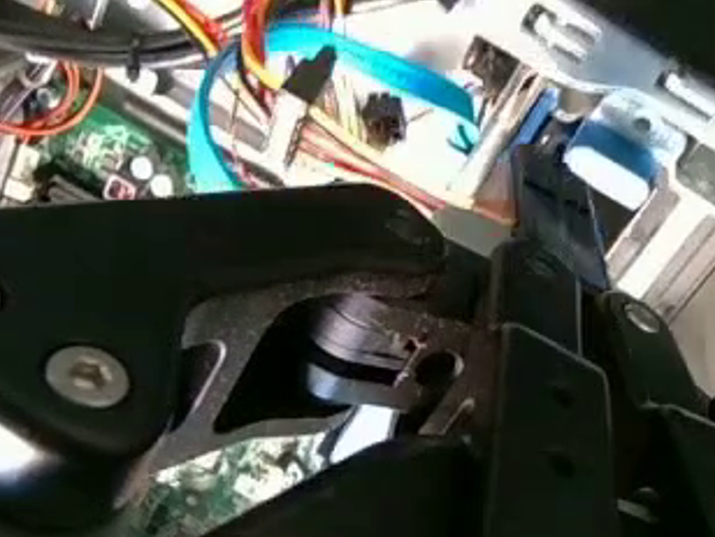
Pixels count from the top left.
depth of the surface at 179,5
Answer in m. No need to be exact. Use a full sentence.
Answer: Measured from the camera, the surface at 179,5 is 0.27 meters away.
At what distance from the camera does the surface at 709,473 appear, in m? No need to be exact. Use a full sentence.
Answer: From where the picture was taken, the surface at 709,473 is about 0.09 meters away.
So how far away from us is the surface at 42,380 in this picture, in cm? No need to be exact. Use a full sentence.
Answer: From the viewpoint of this photo, the surface at 42,380 is 7 centimeters away.
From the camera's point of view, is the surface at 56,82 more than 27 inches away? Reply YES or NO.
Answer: NO
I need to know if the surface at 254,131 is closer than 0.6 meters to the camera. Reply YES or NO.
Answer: YES
